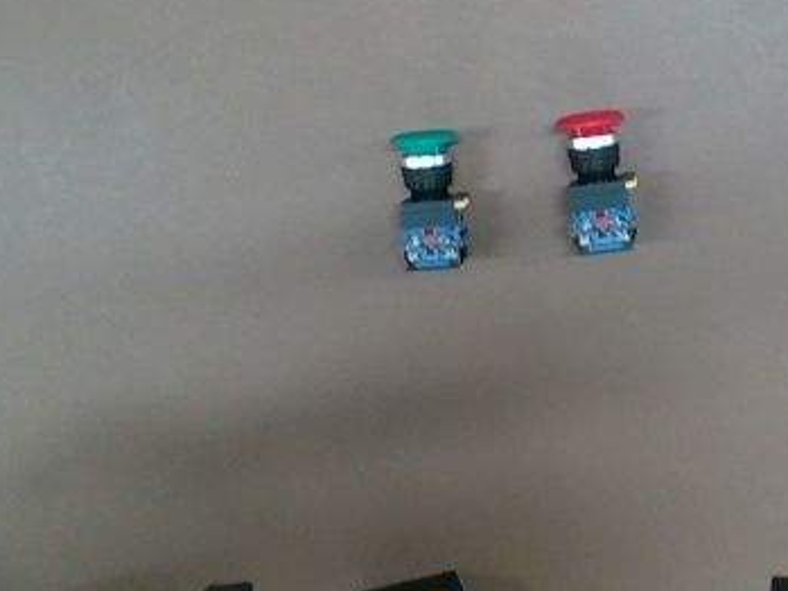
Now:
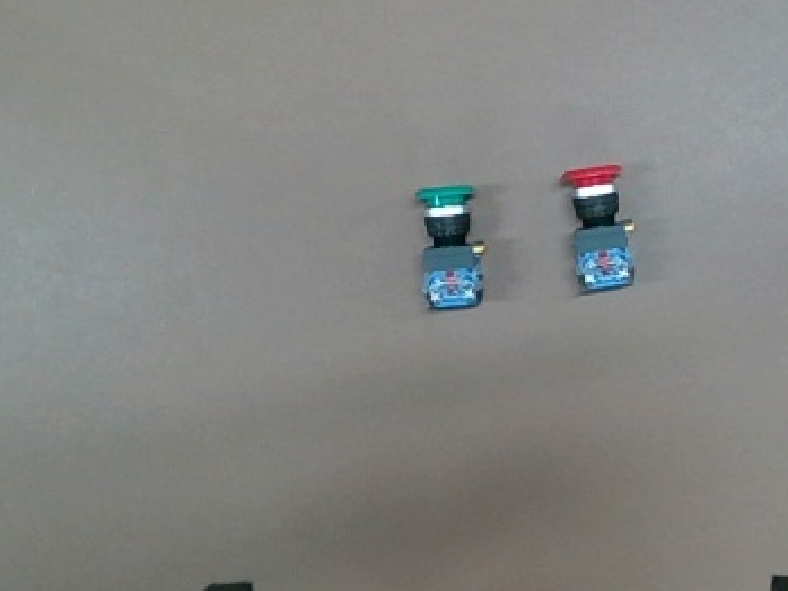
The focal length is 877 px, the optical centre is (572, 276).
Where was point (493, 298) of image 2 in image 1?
[478, 256]
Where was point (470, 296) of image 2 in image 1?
[452, 256]
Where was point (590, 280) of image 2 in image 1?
[585, 243]
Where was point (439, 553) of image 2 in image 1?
[421, 521]
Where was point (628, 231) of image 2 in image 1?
[630, 187]
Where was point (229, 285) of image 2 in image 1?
[190, 234]
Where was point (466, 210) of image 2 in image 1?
[447, 160]
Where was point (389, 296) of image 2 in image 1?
[364, 250]
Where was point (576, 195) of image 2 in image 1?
[572, 145]
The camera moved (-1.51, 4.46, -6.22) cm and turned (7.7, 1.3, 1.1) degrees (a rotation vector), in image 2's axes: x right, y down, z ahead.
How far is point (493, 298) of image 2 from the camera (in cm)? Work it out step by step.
Same point in image 1: (478, 256)
Lens distortion: small
With the camera's turn undone = (478, 256) rotated by (-7.7, -1.3, -1.1) degrees = (458, 376)
Disparity in y = 376 - 298 = 78 px
Pixels from centre = 376 - 276 = 100 px
Depth = (focal length * move down - pixels from centre * move ahead) / disparity = (877 * 4.46 - 100 * (-6.22)) / 78 = (3911.42 - (-622)) / 78 = 4533.42 / 78 = 58.1 cm
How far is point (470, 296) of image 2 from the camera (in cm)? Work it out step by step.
Same point in image 1: (452, 256)
Lens distortion: small
With the camera's turn undone = (452, 256) rotated by (-7.7, -1.3, -1.1) degrees = (432, 377)
Disparity in y = 377 - 296 = 81 px
Pixels from centre = 377 - 276 = 101 px
Depth = (focal length * move down - pixels from centre * move ahead) / disparity = (877 * 4.46 - 101 * (-6.22)) / 81 = (3911.42 - (-628.22)) / 81 = 4539.64 / 81 = 56.0 cm
